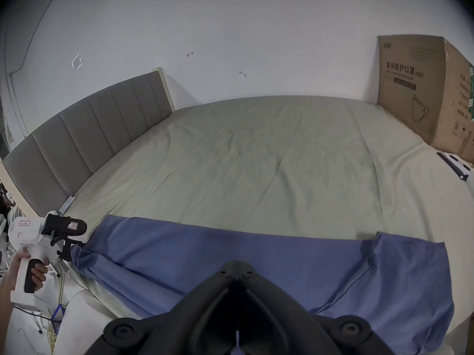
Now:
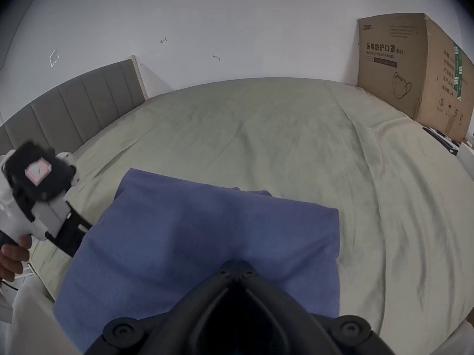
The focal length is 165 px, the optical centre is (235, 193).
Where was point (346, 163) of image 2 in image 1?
[365, 205]
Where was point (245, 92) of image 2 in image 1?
[274, 117]
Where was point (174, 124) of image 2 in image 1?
[213, 151]
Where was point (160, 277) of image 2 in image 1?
hidden
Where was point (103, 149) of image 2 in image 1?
[142, 168]
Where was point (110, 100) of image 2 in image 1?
[139, 113]
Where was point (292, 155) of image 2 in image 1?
[324, 197]
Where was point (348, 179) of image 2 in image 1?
[365, 221]
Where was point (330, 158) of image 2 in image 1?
[353, 200]
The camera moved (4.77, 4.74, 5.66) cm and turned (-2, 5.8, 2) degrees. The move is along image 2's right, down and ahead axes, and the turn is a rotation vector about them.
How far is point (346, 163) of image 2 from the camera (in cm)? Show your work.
In image 1: (365, 205)
Lens distortion: too large to triangulate
Depth by eye ≈ 19.7 cm
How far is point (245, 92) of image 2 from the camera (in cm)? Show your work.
In image 1: (274, 117)
Lens distortion: too large to triangulate
Depth by eye ≈ 53.3 cm
